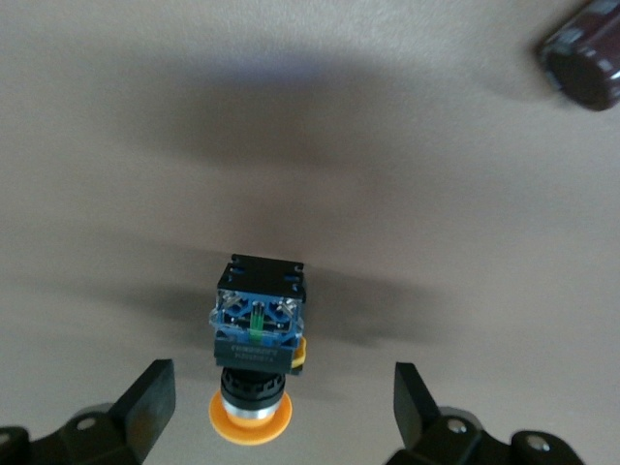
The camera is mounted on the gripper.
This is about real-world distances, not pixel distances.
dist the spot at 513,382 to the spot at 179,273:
0.178 m
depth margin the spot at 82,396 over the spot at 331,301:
0.027 m
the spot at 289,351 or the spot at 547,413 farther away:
the spot at 547,413
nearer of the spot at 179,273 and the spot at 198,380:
the spot at 179,273
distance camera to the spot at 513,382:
0.195 m
